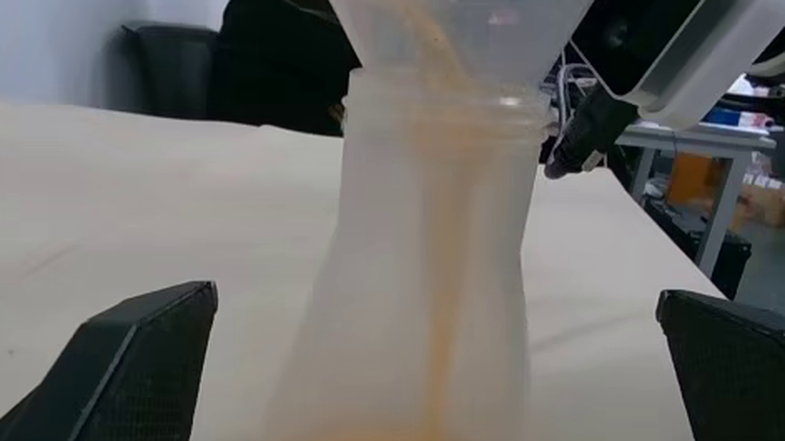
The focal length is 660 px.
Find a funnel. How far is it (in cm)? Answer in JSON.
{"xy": [461, 30], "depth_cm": 12.1}
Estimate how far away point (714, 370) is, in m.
0.086
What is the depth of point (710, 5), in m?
0.153
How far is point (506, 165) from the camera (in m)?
0.135
